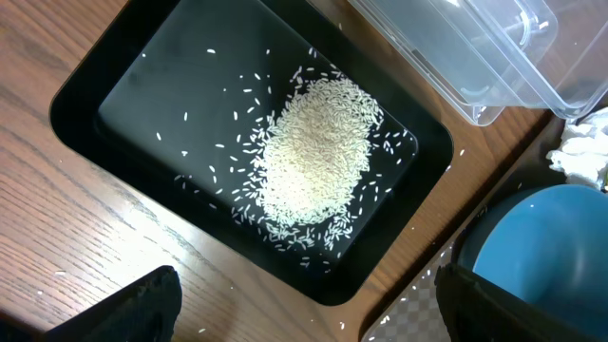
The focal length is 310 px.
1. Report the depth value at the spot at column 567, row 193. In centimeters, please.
~31.3 centimeters
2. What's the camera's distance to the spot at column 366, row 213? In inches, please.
~11.9 inches
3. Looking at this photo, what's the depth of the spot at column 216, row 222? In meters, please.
~0.263 meters
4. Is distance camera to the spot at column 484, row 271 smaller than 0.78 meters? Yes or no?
yes
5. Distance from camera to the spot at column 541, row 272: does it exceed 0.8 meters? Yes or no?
no
